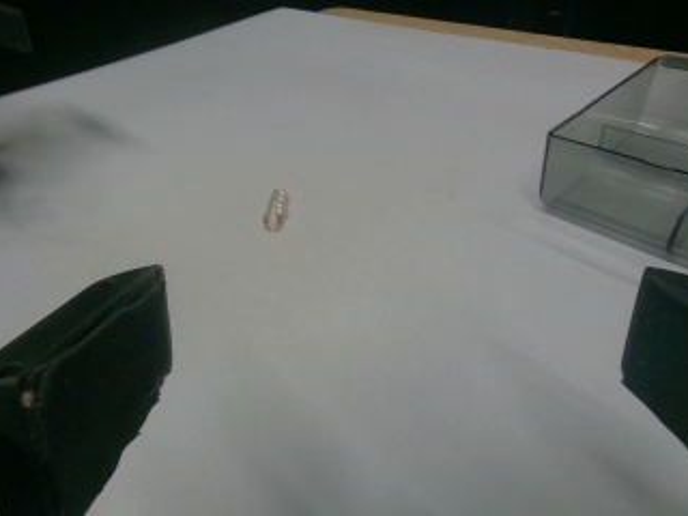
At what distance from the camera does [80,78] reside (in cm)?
50.8

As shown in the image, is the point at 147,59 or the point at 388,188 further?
the point at 147,59

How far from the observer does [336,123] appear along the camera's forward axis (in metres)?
0.351

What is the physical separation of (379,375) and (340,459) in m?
0.036

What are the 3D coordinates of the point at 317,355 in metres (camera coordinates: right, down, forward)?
(-0.011, 0.039, 0.189)

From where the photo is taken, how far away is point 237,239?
25.5cm

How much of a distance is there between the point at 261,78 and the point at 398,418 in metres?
0.375

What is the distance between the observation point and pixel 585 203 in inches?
8.61

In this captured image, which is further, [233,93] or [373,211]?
[233,93]

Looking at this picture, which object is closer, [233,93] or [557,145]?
[557,145]

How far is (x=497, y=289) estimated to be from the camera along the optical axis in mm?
206

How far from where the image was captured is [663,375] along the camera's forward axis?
0.080m

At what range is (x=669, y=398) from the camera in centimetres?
7.9

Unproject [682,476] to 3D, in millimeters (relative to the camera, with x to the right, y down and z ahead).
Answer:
(102, 66, 139)

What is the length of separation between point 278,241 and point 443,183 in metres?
0.103

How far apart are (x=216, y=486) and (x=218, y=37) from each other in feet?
1.850

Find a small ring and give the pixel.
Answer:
[276,207]

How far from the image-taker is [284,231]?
10.11 inches
